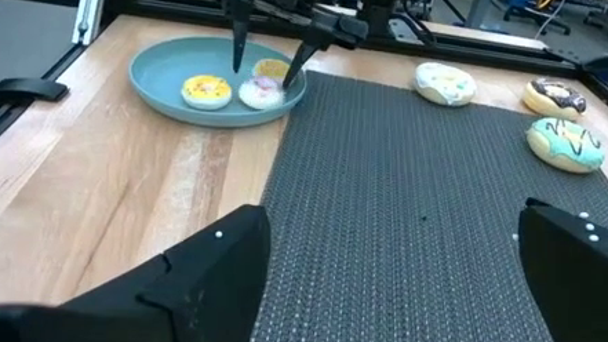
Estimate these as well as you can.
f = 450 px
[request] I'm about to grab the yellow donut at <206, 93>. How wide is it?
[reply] 47 mm
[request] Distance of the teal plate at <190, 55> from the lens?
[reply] 524 mm
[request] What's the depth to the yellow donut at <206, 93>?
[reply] 439 mm
